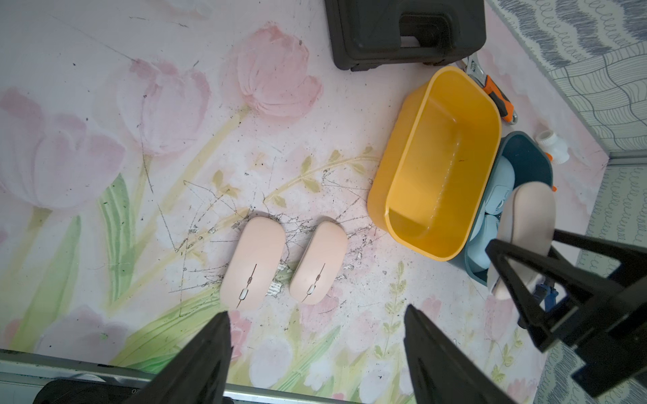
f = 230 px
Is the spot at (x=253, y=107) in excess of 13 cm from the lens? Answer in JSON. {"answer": true}
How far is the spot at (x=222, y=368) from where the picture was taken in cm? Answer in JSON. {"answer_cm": 8.7}
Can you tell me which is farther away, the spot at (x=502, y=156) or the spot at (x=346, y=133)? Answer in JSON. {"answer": "spot at (x=502, y=156)"}
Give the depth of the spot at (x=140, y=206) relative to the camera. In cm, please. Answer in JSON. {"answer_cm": 24.9}
